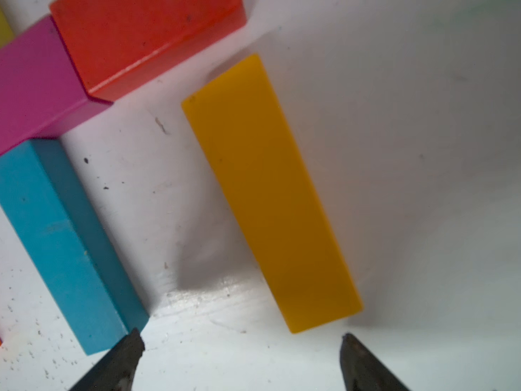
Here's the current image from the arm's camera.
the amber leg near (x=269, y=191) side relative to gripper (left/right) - Right.
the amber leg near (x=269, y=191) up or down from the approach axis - Up.
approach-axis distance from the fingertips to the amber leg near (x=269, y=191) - 1.3 cm.
